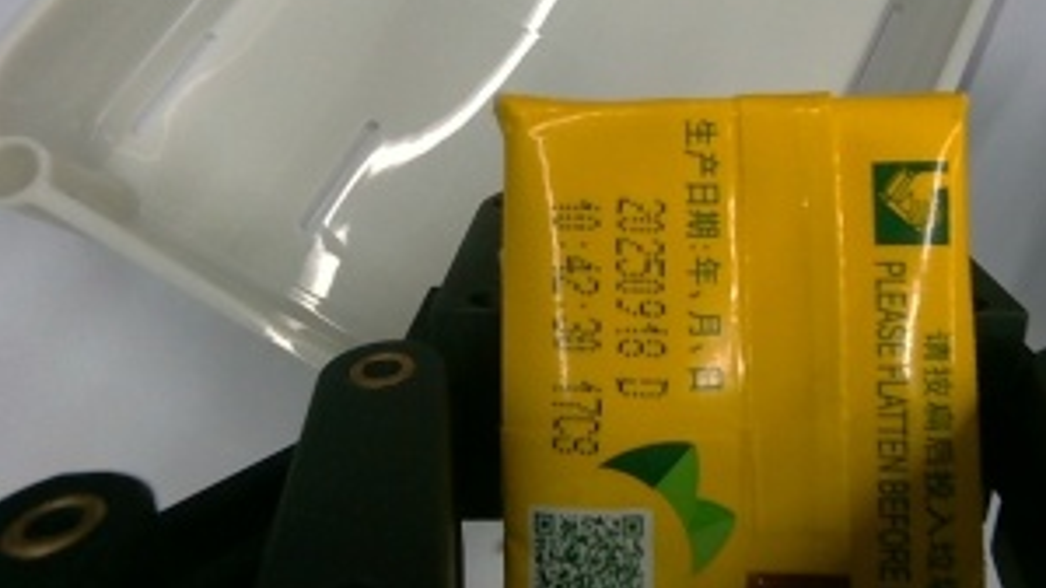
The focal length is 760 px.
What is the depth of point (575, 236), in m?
0.071
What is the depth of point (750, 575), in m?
0.068
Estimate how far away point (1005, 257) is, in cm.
22.7
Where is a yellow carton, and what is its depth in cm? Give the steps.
Position in the image: (743, 351)
Opposite edges: (504, 358), (972, 354)
Size in the image = sqrt((972 - 504)^2 + (358 - 354)^2) = 468 px
Actual size: about 4.3 cm
Depth = focal length * actual size / size in the image = 760 * 4.3 / 468 = 7.0 cm
